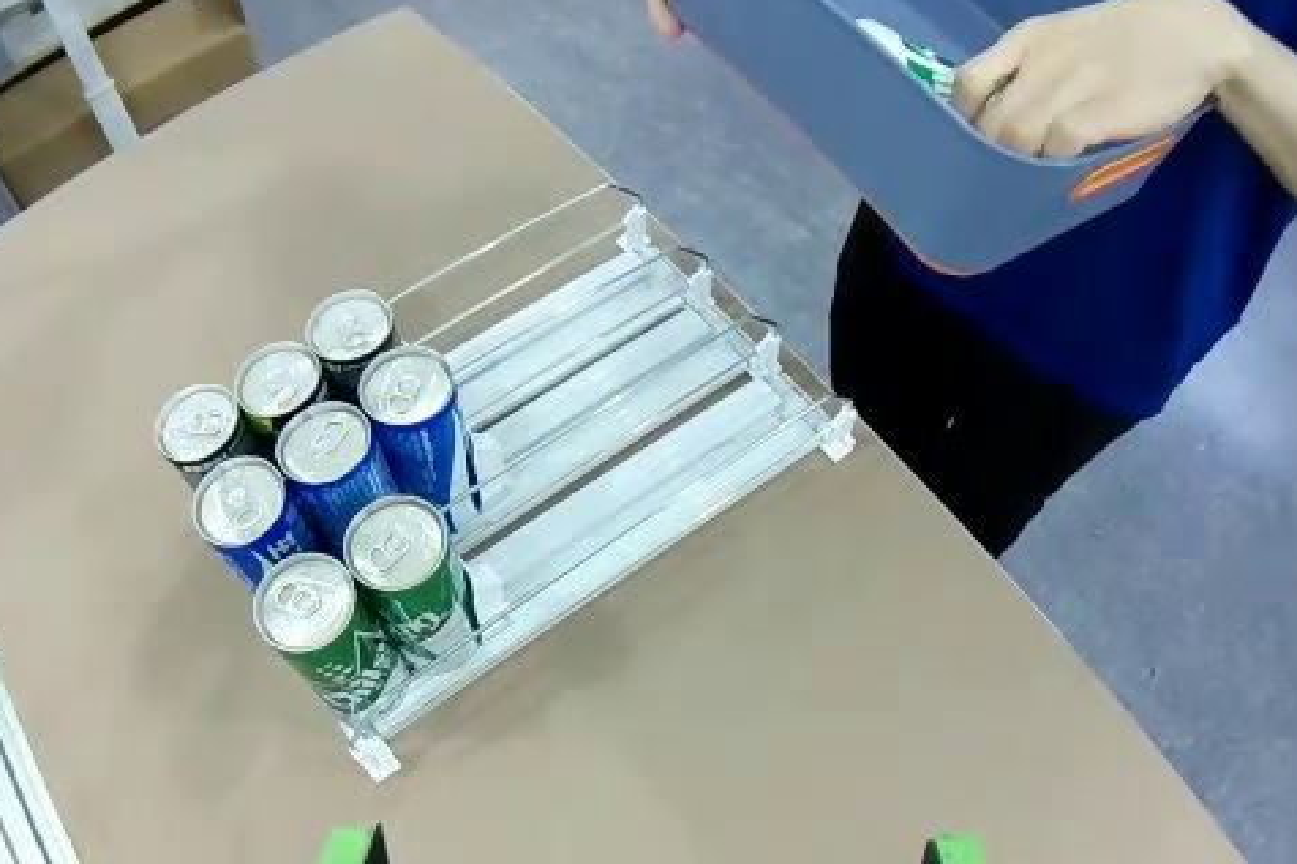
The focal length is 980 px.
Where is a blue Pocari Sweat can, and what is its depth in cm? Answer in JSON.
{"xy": [410, 402], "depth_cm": 50.0}
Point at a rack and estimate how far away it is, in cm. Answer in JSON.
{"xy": [628, 396], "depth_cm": 66.0}
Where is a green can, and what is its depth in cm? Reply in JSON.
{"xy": [306, 611], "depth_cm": 45.2}
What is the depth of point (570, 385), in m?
0.663
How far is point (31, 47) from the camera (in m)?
1.704
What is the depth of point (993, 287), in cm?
68.4
